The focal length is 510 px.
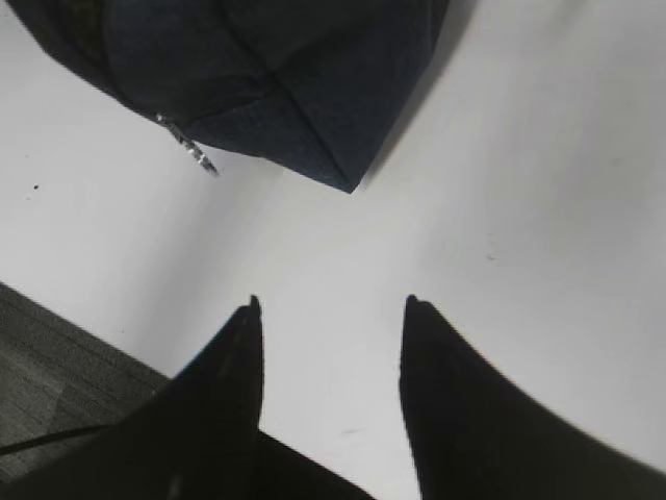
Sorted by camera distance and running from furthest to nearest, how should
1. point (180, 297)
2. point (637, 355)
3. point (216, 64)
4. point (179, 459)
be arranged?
point (180, 297), point (637, 355), point (216, 64), point (179, 459)

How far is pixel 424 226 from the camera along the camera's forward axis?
0.297 m

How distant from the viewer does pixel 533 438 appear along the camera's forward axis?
6.8 centimetres

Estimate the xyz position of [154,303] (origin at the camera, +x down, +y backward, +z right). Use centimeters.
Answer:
(4.8, -34.1, -12.0)

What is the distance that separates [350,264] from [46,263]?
0.228 m

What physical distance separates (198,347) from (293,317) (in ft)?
0.221

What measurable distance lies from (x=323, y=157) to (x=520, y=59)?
13.3cm

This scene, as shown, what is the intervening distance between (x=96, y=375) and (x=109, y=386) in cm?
5.0

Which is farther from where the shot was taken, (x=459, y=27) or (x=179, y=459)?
(x=459, y=27)

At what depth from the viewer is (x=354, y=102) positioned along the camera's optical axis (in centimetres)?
24.8

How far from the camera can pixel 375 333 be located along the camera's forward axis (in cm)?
29.4

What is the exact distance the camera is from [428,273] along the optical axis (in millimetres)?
291

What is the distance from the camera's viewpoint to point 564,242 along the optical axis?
273mm

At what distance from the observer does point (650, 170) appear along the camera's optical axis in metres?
0.267

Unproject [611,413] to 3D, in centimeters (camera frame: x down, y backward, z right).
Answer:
(8.9, -25.3, 13.5)

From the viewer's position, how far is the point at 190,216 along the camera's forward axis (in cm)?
34.5

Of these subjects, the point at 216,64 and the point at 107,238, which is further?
the point at 107,238

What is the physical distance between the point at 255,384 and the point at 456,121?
23.4 cm

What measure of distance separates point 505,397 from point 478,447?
0.048 feet

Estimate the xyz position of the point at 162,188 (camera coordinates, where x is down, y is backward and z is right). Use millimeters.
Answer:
(-30, -356, -120)

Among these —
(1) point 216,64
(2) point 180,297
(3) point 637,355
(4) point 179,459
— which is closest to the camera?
(4) point 179,459

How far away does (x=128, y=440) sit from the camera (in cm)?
6.8

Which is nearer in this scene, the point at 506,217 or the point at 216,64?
the point at 216,64
